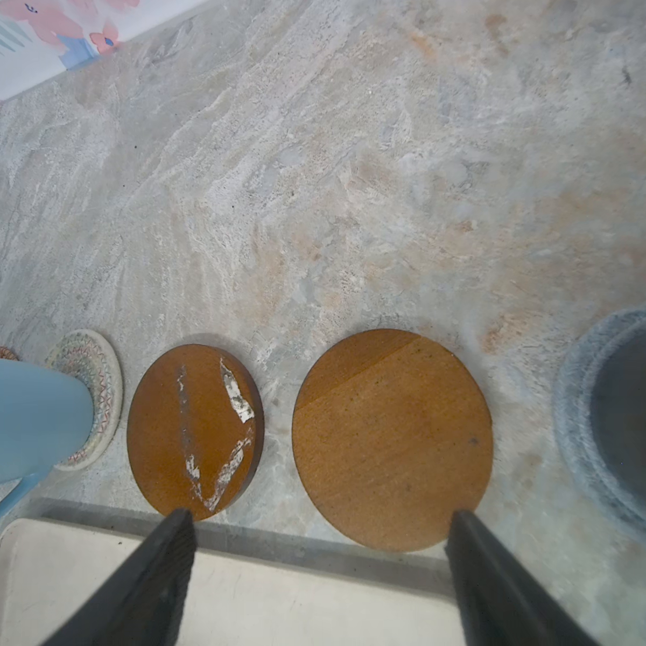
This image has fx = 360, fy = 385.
With respect to the gripper tips, the lateral displacement of the pale woven round coaster at (84, 357) is 7.5 in to the left.
The side offset from the fingertips to the blue-grey coaster at (644, 523) works out to 5.6 in to the right.
Only counting the approach direction, the pale woven round coaster at (84, 357) is forward of the fingertip plane by 7.7 in.
